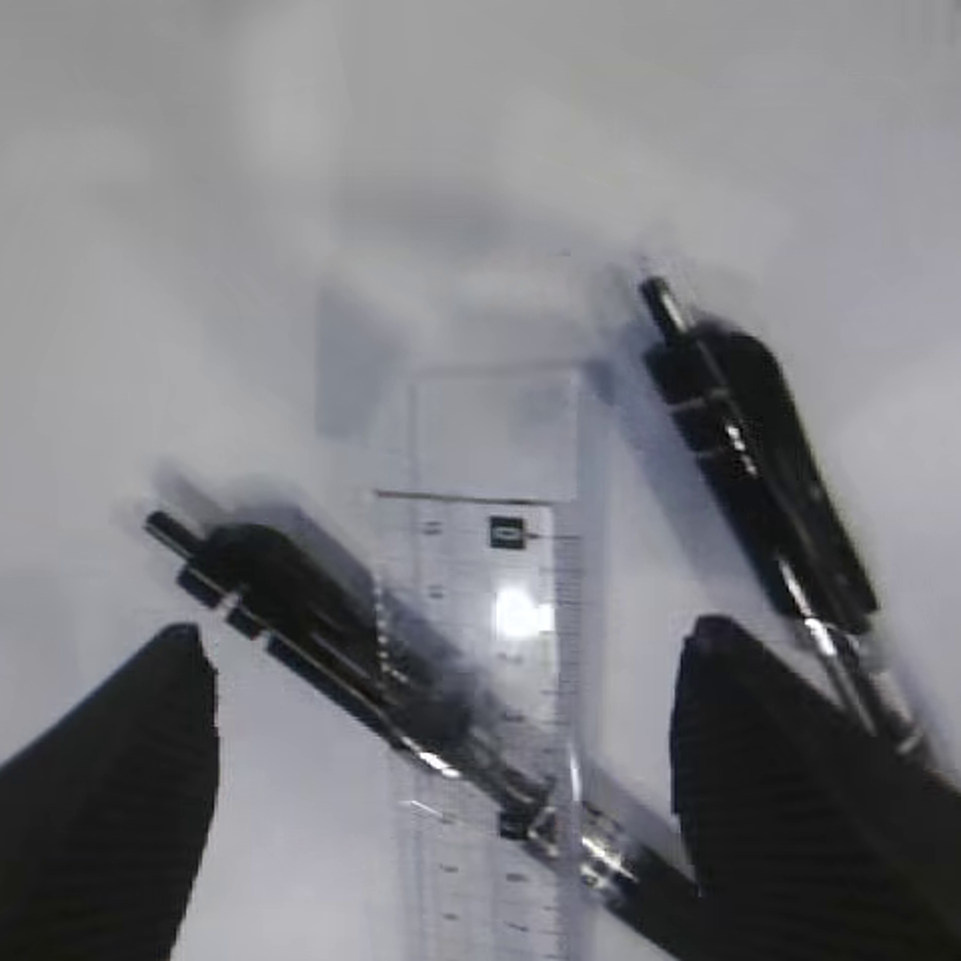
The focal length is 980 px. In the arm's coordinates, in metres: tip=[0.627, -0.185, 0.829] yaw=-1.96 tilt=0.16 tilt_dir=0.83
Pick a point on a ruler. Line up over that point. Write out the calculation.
Ruler: pixel (485, 569)
Where the gripper would land: (455, 571)
Error right in the picture: about 0.005 m
Error up in the picture: about 0.001 m
Picture right, in the arm's axes = (cos(yaw), sin(yaw)) = (cos(-1.96), sin(-1.96)) = (-0.379, -0.925)
Picture up, in the arm's axes = (-sin(yaw), cos(yaw)) = (0.925, -0.379)
Move = error right * picture right + error up * picture up = 0.005 * (-0.379, -0.925) + 0.001 * (0.925, -0.379) = (-0.001, -0.005) m
Target = tip + move = (0.627, -0.185) + (-0.001, -0.005) = (0.626, -0.190) m
Distance to move = sqrt((-0.001)^2 + (-0.005)^2) = 0.005 m
Lined up already (within 0.02 m)? 0.005 < 0.02, so yes
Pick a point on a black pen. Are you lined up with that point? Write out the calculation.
Black pen: pixel (719, 381)
Where the gripper would land: (455, 571)
Error right in the picture: about 0.036 m
Error up in the picture: about 0.026 m
Picture right, in the arm's axes = (cos(yaw), sin(yaw)) = (cos(-1.96), sin(-1.96)) = (-0.379, -0.925)
Picture up, in the arm's axes = (-sin(yaw), cos(yaw)) = (0.925, -0.379)
Move = error right * picture right + error up * picture up = 0.036 * (-0.379, -0.925) + 0.026 * (0.925, -0.379) = (0.010, -0.043) m
Target = tip + move = (0.627, -0.185) + (0.010, -0.043) = (0.637, -0.228) m
Distance to move = sqrt(0.010^2 + (-0.043)^2) = 0.044 m
Lined up (within 0.02 m)? 0.044 >= 0.02, so no
